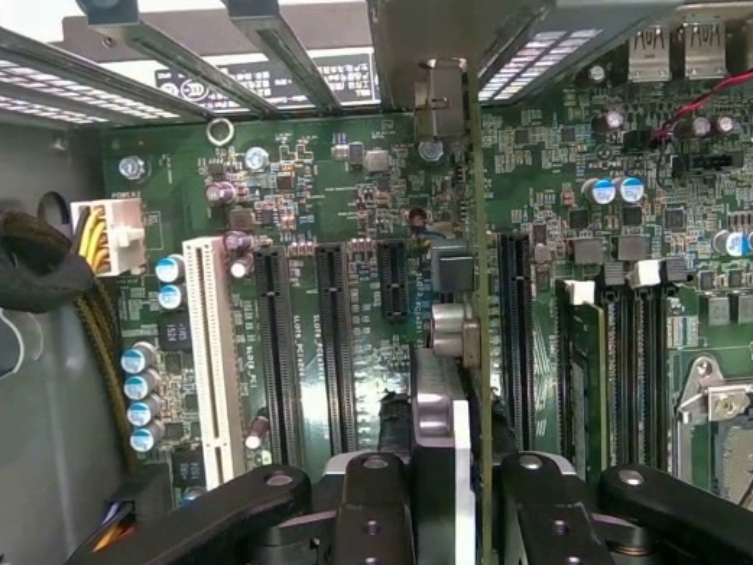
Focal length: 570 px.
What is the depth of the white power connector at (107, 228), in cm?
17.0
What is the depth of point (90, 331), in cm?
18.4
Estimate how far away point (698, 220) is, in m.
0.197
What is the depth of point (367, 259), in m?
0.195
